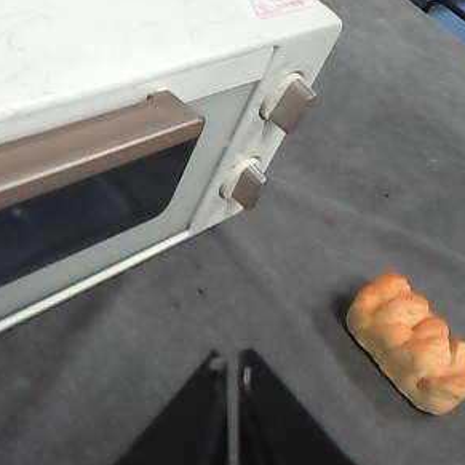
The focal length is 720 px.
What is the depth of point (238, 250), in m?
0.57
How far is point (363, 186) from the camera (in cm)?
69.2
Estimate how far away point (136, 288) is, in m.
0.51
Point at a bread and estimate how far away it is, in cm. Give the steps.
Position in the image: (433, 366)
Edge pixels: (360, 289), (463, 399)
Size in pixels = sqrt((463 - 360)**2 + (399 - 289)**2) = 151 px
True size ~ 10.4 cm
Depth = focal length * true size / size in pixels = 720 * 10.4 / 151 = 49.6 cm
